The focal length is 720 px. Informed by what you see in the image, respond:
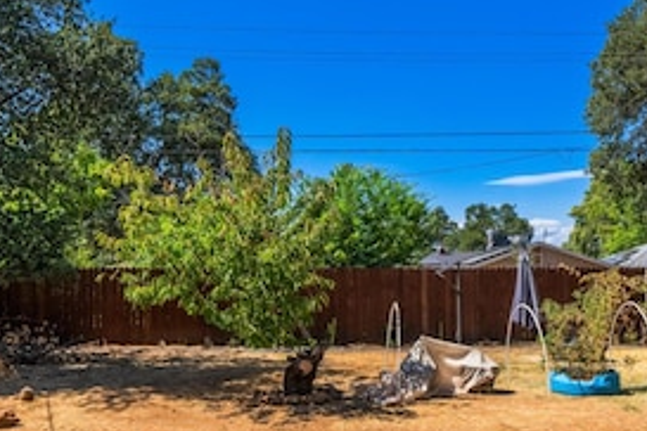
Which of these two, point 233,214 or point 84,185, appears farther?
point 84,185

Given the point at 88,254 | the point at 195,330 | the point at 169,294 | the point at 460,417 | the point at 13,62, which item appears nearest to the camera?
the point at 460,417

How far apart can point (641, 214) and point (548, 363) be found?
19.6 m

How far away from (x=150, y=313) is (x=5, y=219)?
405cm

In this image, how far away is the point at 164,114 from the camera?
2924cm

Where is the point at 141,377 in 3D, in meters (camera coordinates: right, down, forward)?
(-2.59, 2.34, 10.11)

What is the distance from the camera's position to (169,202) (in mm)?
8648

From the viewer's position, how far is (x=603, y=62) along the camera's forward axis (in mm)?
23864

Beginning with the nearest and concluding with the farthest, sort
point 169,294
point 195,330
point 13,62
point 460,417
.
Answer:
point 460,417, point 169,294, point 13,62, point 195,330

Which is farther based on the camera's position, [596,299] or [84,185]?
[84,185]

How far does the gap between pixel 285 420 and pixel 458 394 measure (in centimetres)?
244

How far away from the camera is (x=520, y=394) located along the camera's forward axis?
8653 mm

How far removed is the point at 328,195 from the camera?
27.6ft

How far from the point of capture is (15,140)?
1074 cm

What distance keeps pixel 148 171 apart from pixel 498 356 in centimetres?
700

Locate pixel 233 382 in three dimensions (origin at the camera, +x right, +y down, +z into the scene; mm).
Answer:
(-1220, 2301, 9639)

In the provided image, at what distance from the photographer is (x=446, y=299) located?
14.6m

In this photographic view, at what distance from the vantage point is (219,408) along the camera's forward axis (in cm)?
785

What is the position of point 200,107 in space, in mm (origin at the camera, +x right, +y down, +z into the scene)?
(-4991, -4250, 30099)

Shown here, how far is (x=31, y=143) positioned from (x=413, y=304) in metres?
7.68

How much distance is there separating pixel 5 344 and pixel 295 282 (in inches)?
261

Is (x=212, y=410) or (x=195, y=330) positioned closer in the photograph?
(x=212, y=410)

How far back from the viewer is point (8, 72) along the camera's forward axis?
34.3ft
